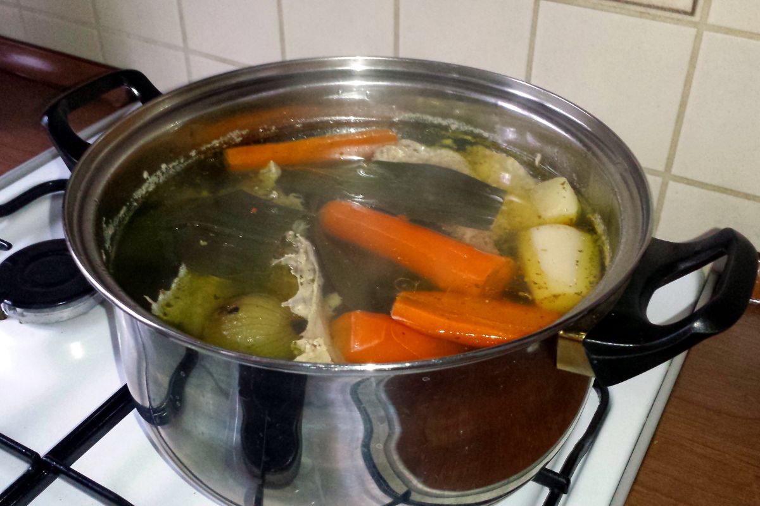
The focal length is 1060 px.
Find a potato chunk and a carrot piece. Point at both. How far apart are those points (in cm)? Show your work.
Potato chunk: at (558, 265), depth ≈ 50.9 cm
Carrot piece: at (418, 249), depth ≈ 51.7 cm
Difference across the image ≈ 6.7 cm
Depth difference = 51.7 - 50.9 = 0.8 cm
Distance = √(difference across the image² + depth difference²) = √(6.7² + 0.8²) = 6.7 cm
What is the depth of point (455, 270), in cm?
50.4
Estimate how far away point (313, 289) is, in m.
0.50
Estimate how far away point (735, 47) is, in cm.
53.9
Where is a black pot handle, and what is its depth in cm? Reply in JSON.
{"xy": [664, 342], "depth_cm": 40.8}
